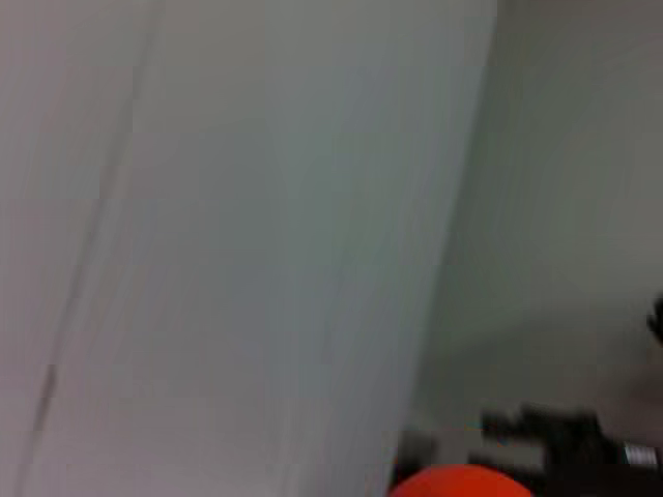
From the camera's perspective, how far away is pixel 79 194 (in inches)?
17.16

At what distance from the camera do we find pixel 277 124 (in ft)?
2.012

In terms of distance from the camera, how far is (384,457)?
1.055 metres

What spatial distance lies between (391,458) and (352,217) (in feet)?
1.637

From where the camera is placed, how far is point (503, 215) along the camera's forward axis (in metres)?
1.148

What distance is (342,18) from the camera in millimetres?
680

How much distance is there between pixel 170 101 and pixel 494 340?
0.808 metres

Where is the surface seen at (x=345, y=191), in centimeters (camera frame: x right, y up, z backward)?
(2.5, 7.3, -76.1)

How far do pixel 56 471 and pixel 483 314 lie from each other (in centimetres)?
82.2

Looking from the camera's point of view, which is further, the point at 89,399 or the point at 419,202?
the point at 419,202

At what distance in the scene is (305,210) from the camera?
2.254 feet

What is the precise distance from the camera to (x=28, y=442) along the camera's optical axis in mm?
449

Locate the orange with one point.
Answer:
(461, 480)

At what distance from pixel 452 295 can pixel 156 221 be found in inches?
30.03

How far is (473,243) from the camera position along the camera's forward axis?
1161mm

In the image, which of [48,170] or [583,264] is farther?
[583,264]

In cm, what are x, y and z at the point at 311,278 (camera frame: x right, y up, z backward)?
(-1.5, -3.1, -72.6)

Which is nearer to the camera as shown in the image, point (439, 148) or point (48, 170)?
point (48, 170)
